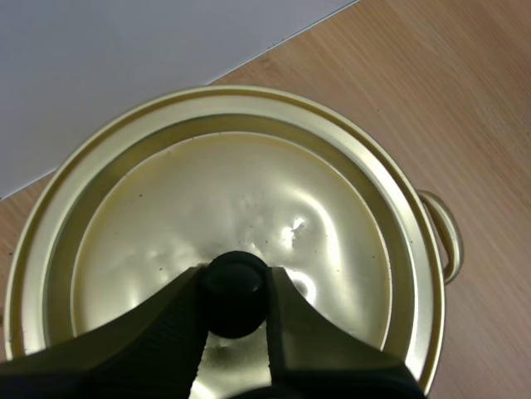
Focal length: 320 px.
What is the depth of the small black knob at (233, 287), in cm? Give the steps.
True size: about 3.1 cm
Endpoints: (233, 252), (233, 337)
Size in the image = 337 - 252 = 85 px
Distance = focal length * true size / size in the image = 320 * 3.1 / 85 = 11.7 cm
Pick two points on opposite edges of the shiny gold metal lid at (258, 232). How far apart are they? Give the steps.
True size: about 16.5 cm
Endpoints: (33, 213), (435, 247)
Size in the image = sqrt((435 - 33)^2 + (247 - 213)^2) = 403 px
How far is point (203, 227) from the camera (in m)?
0.145
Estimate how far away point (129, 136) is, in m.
0.137
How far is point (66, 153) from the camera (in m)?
0.220
